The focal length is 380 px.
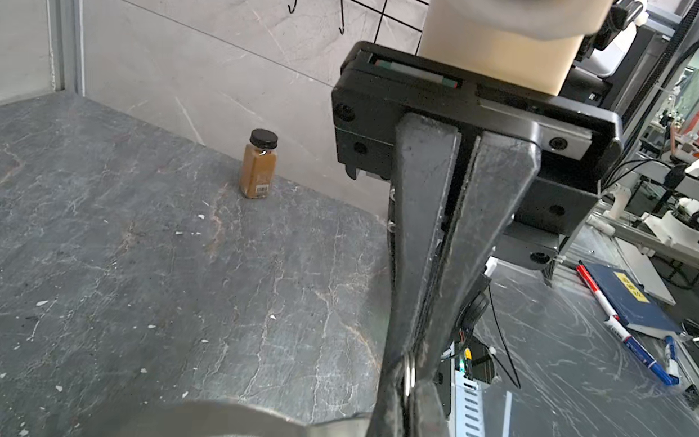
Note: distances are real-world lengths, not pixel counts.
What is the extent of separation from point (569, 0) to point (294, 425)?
42.3 centimetres

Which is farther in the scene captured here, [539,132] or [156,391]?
[156,391]

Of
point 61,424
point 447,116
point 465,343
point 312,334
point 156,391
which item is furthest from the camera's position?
point 465,343

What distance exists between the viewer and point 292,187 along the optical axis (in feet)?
2.455

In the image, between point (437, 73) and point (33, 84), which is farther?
point (33, 84)

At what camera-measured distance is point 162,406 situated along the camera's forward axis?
39.6 cm

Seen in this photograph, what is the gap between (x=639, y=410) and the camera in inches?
20.59

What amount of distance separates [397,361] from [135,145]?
737mm

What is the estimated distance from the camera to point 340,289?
0.571 m

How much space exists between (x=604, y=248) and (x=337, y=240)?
74.0 cm

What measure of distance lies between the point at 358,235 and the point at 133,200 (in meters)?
0.341

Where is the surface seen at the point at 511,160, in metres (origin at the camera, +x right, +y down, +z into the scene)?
(0.049, -0.016, 0.106)

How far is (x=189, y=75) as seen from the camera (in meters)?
0.786

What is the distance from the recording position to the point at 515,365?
21.05 inches

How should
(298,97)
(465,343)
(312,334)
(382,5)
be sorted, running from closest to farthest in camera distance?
(312,334) < (465,343) < (382,5) < (298,97)

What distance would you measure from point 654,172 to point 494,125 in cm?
70.2

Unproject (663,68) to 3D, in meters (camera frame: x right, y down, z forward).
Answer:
(0.507, -0.226, 0.526)

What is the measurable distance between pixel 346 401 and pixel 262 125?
54.3 centimetres

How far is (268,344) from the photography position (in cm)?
47.2

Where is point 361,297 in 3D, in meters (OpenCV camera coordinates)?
(0.022, 0.107, 0.568)

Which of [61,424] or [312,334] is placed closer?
[61,424]

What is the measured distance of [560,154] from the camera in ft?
0.403

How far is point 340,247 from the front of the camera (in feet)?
2.112
